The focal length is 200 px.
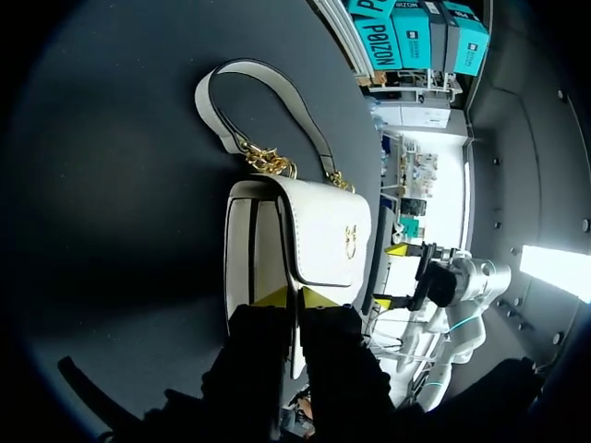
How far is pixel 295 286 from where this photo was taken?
111 millimetres

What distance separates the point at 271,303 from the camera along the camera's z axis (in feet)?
0.313

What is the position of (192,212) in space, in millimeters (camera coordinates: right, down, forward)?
(-61, -4, 105)

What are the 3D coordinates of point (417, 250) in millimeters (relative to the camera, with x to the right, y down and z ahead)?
(231, 57, 313)

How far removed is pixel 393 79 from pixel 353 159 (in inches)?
152.52

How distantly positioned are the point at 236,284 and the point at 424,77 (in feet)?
13.805

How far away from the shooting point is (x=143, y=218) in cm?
7.9

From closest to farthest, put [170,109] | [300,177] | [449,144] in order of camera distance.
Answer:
[170,109] → [300,177] → [449,144]

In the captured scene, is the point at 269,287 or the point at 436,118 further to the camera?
the point at 436,118

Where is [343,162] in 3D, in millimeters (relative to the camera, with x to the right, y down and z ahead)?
(82, -98, 317)

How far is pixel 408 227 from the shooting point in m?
4.430

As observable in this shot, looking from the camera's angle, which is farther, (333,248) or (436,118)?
(436,118)

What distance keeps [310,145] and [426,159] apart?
590.2cm

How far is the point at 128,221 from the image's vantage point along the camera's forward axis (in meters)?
0.071

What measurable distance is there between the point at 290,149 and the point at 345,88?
261 mm

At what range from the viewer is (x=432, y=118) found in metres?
3.278

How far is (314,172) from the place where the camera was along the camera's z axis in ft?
0.757

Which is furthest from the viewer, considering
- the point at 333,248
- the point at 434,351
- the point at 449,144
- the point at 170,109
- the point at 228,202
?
the point at 449,144

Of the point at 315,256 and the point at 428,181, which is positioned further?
the point at 428,181

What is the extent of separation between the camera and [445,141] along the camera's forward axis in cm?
384.6

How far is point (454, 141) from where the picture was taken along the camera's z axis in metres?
3.666

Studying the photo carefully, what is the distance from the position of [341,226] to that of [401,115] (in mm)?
4861

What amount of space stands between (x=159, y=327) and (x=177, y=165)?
0.098 m
